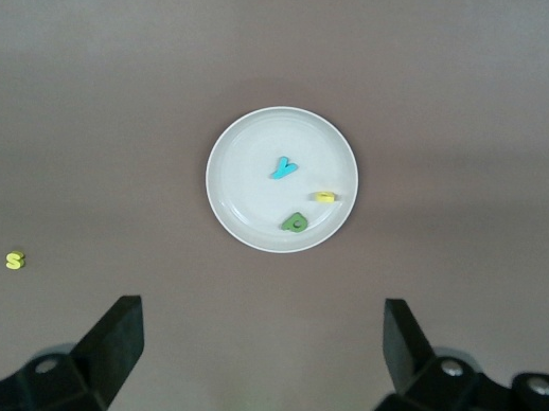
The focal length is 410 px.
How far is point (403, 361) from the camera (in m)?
0.121
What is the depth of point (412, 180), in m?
0.561
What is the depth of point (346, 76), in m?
0.530
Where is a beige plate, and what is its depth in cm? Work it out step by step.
Pixel: (244, 157)
Opposite edges: (206, 179), (358, 179)
Apparent span = 358 - 206 = 152 px
Physical span ≈ 20.0 cm
Depth = focal length * physical span / apparent span = 410 * 20.0 / 152 = 53.9 cm
